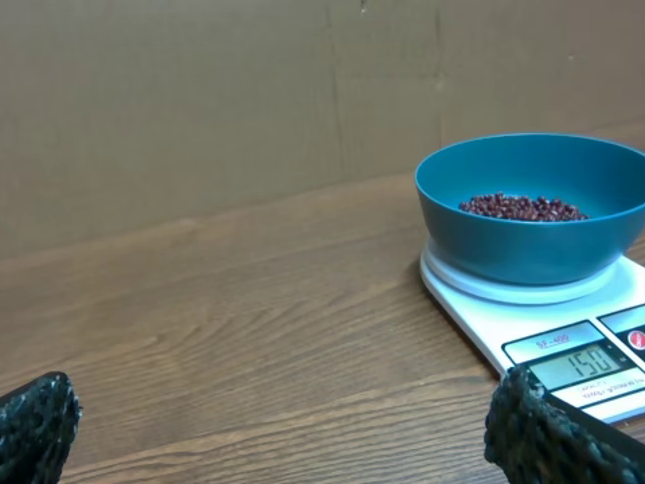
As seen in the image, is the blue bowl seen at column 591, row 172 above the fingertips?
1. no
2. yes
2. yes

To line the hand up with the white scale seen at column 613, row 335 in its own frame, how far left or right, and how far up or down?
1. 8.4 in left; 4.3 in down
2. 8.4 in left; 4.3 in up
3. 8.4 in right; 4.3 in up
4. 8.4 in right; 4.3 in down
4. 8.4 in right; 4.3 in down

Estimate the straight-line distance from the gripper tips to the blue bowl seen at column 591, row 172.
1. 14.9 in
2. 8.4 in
1. 14.9 in

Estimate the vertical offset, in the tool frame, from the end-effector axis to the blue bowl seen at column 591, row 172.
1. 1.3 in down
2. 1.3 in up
1. 1.3 in down

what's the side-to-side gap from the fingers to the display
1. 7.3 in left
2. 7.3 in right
2. 7.3 in right

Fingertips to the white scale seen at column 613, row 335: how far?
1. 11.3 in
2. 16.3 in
1. 11.3 in

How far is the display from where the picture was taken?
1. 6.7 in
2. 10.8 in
2. 10.8 in

